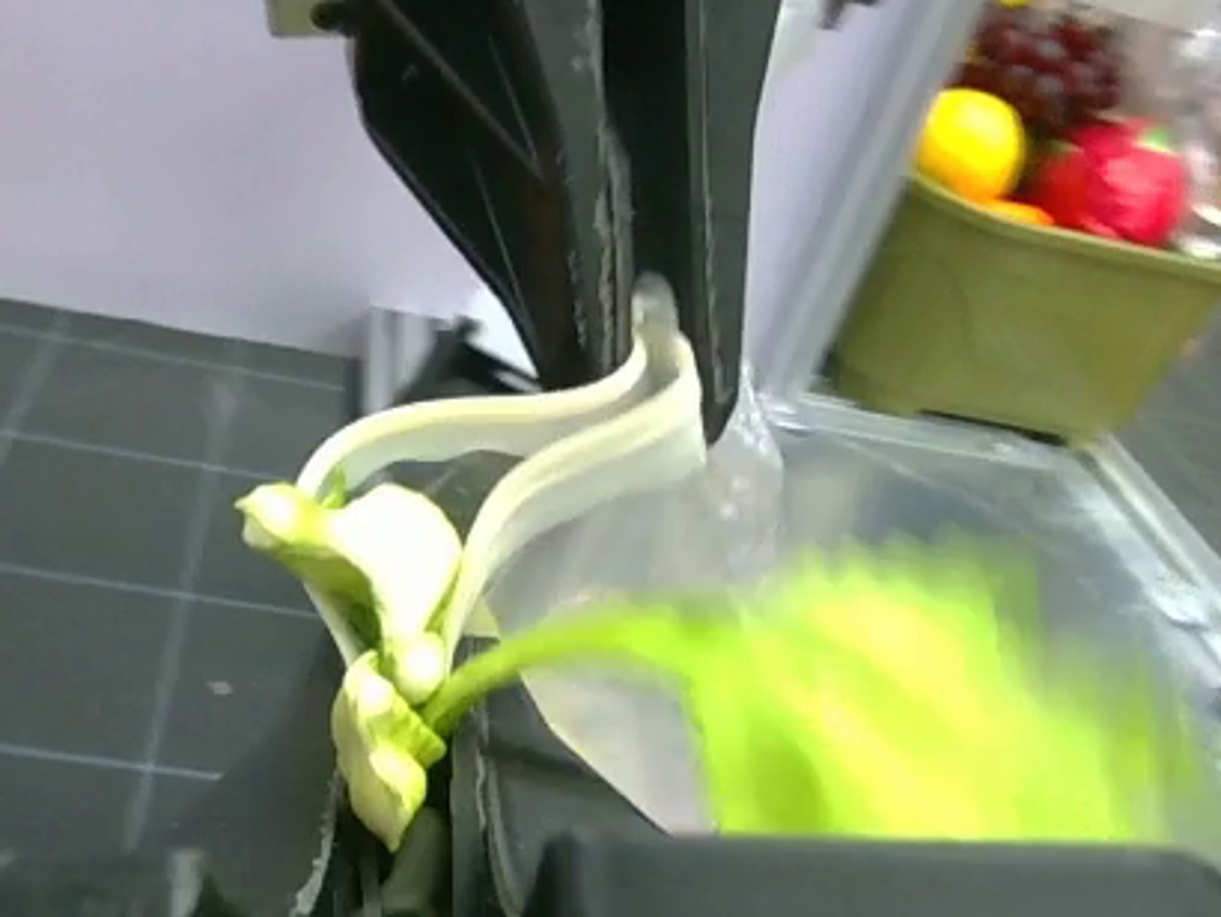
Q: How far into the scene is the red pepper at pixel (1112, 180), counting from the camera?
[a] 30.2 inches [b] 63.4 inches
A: a
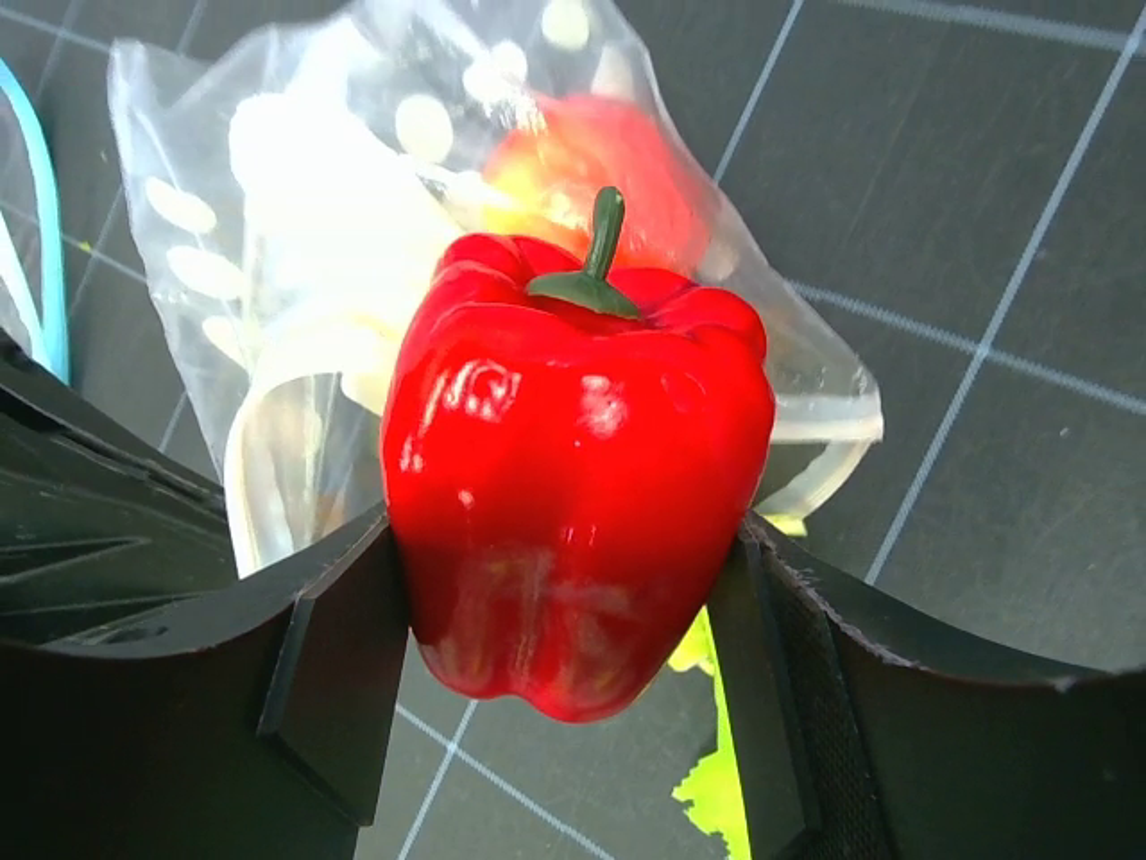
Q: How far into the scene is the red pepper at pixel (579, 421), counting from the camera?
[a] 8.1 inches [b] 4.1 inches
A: b
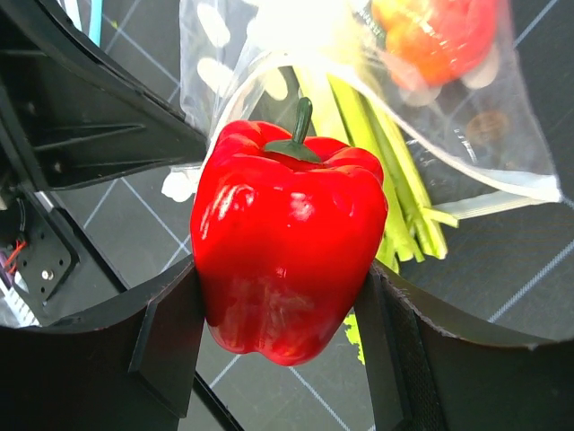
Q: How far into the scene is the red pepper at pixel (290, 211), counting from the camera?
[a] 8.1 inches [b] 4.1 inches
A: b
